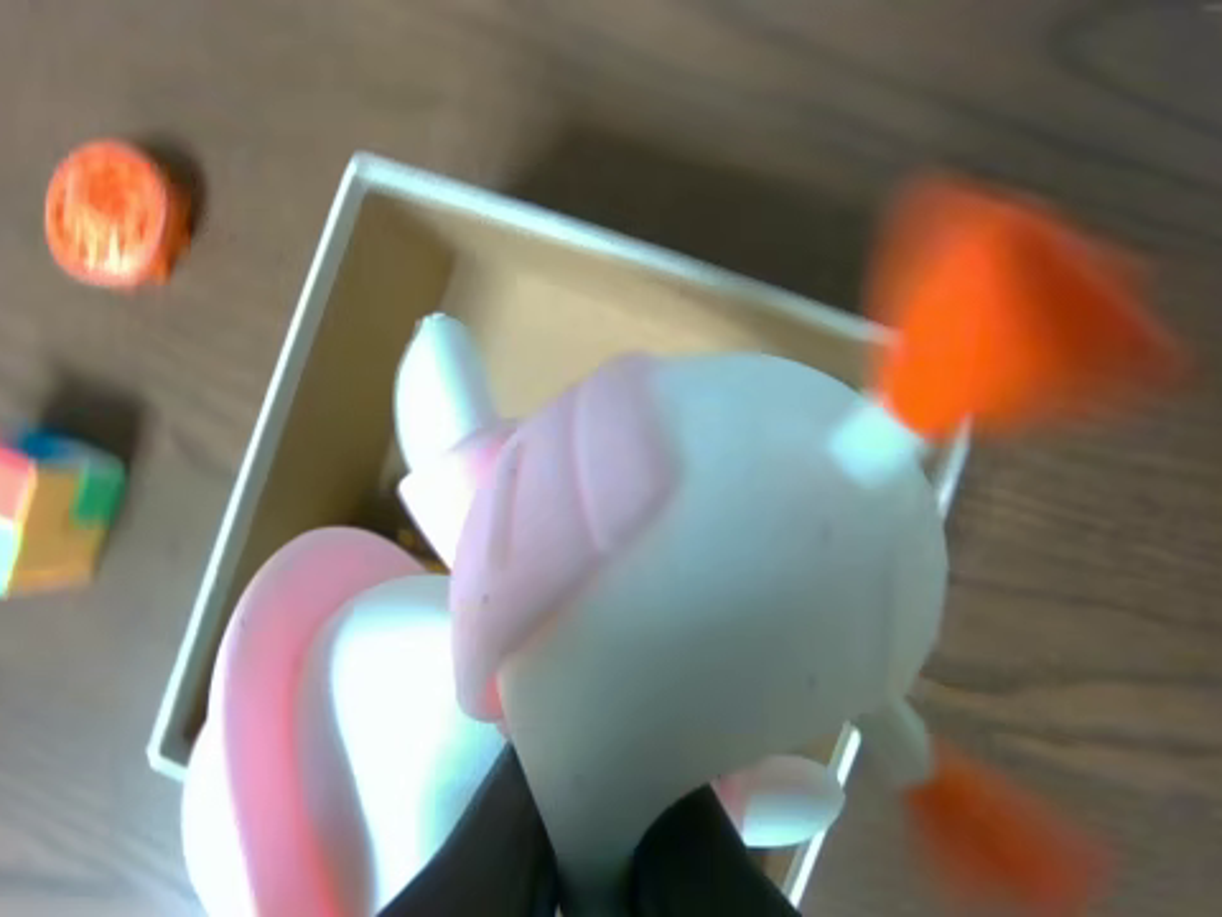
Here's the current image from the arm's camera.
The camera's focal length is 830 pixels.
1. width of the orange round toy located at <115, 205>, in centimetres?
Around 5.4 centimetres.
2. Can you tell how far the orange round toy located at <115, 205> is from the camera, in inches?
Around 13.0 inches.
